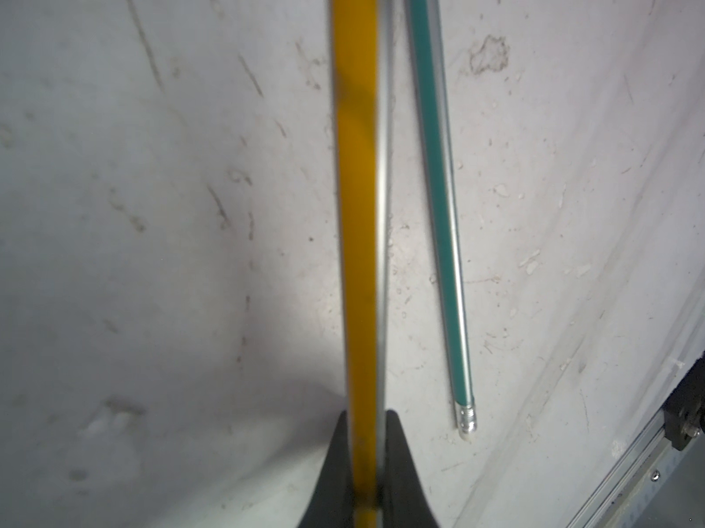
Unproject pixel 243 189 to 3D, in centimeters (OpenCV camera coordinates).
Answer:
(-2.4, -1.6, 6.8)

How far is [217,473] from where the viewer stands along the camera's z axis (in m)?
0.086

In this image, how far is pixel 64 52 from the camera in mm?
53

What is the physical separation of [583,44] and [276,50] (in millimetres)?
101

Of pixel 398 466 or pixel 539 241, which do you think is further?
pixel 539 241

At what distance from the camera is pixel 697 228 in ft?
0.530

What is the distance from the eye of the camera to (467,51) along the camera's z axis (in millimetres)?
79

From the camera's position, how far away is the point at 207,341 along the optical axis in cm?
7.5

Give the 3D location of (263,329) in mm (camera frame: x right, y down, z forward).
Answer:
(-23, 16, 79)

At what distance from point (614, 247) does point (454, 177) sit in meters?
0.104

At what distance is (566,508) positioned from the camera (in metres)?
0.194

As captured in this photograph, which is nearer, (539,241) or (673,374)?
(539,241)

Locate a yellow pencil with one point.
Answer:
(357, 205)

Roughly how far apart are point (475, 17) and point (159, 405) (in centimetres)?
12.3

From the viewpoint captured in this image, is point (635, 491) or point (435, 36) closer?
point (435, 36)

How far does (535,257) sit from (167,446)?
0.131 metres

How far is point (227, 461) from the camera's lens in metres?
0.086

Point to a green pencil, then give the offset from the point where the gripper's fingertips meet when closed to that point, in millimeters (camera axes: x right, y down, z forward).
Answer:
(443, 229), offset (21, -59, -7)

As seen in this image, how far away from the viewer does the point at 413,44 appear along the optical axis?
0.235 feet
